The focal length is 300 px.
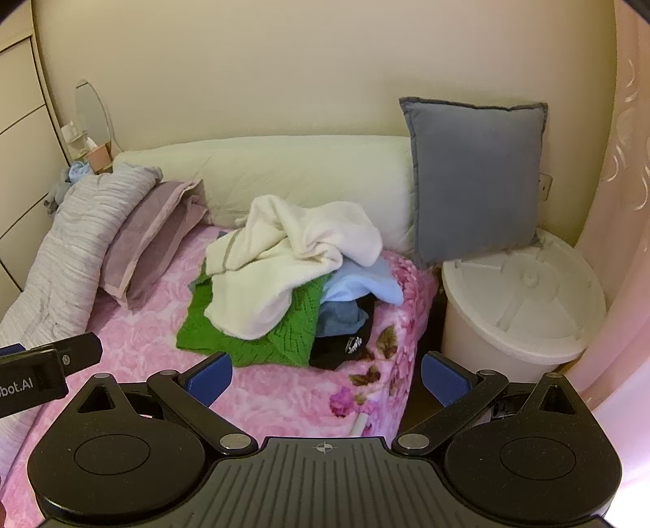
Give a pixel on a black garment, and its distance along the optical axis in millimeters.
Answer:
(345, 345), 582 millimeters

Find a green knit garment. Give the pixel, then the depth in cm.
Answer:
(253, 352), 60.2 cm

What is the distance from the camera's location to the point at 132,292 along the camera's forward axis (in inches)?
31.49

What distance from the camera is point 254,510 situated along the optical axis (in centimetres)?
4.0

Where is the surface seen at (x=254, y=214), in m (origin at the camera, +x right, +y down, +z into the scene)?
(-0.140, -0.143, 0.589)

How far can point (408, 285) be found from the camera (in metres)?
0.724

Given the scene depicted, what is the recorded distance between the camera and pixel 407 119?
0.589m

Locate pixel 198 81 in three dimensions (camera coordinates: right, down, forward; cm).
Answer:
(-47.9, -77.1, 88.9)

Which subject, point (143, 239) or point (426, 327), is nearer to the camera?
point (143, 239)

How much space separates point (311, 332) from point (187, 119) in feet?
3.435

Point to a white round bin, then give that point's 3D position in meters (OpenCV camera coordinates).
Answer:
(519, 308), at (0.466, 0.053, 0.624)

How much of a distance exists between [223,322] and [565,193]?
1034 mm

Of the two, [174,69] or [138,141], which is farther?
[138,141]

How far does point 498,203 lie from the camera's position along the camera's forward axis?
665 millimetres

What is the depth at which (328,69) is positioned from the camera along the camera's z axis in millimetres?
748

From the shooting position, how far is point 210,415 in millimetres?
69

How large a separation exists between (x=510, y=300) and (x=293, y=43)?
0.953 metres

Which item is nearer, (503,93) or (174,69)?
(503,93)

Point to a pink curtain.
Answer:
[621,202]

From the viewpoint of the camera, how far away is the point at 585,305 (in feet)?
1.906

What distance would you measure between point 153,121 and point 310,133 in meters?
0.784

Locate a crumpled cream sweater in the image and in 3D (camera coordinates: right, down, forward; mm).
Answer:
(284, 260), at (-74, -48, 553)
